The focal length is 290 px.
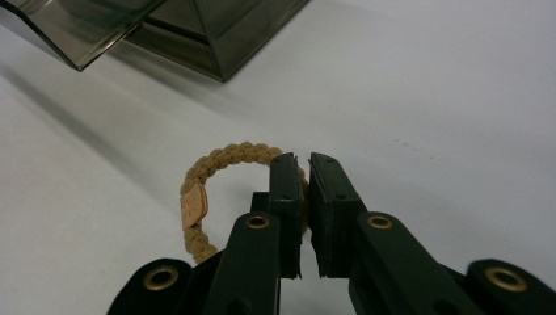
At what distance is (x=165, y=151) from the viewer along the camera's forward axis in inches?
7.31

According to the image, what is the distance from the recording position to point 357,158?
164 millimetres

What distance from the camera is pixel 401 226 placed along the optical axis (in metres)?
0.07

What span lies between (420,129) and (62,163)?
234mm

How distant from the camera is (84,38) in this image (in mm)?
127

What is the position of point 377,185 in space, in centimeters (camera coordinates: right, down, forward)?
(5.3, 1.5, 15.3)

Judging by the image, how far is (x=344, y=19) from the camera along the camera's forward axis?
23.6 cm

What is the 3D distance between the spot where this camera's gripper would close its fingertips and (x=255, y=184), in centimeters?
5.6

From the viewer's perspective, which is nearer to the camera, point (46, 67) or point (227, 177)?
point (227, 177)

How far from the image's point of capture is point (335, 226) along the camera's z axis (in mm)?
74

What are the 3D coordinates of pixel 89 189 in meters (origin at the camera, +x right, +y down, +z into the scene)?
(-0.118, 0.020, 0.178)

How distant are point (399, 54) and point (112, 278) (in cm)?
22.8

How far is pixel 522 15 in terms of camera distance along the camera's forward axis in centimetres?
21.0

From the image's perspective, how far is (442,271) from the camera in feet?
0.17

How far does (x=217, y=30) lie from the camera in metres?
0.18

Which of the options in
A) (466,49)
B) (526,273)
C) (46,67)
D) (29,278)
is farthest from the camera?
(46,67)

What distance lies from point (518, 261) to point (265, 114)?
0.497ft

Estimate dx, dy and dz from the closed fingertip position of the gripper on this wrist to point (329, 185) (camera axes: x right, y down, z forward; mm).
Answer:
(6, 1, -32)

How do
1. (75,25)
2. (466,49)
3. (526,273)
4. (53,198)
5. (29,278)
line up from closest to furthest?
1. (526,273)
2. (75,25)
3. (29,278)
4. (53,198)
5. (466,49)

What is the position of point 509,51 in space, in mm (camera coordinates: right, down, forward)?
(157, -71, 192)

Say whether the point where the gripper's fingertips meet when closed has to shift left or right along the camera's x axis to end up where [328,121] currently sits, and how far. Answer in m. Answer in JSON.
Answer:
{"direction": "right", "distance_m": 0.023}

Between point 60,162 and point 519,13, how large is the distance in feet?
1.14

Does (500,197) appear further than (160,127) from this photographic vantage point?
No

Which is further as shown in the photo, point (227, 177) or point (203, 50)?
point (203, 50)

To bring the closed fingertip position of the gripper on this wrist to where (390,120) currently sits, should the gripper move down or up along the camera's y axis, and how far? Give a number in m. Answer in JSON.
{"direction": "up", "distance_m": 0.029}

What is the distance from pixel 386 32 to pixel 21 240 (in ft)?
0.92
